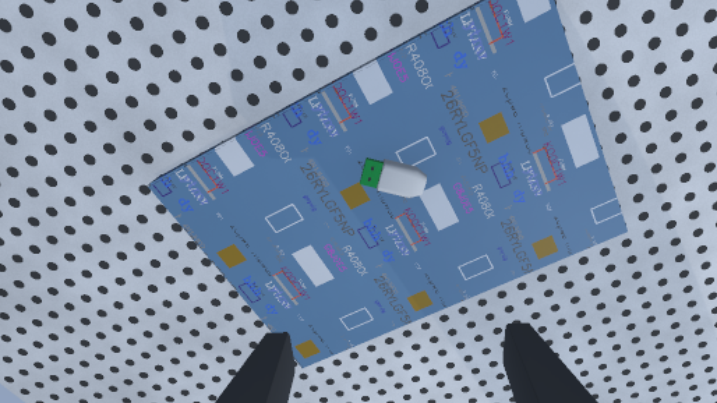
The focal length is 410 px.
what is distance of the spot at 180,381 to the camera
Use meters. It's roughly 0.30 meters from the lens.
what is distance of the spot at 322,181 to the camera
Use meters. It's roughly 0.22 meters from the lens.
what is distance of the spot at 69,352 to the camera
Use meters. It's roughly 0.29 meters from the lens.
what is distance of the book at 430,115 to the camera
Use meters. It's roughly 0.20 meters from the lens.
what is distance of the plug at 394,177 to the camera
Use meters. It's roughly 0.20 meters from the lens.
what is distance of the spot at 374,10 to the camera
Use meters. It's roughly 0.19 meters from the lens.
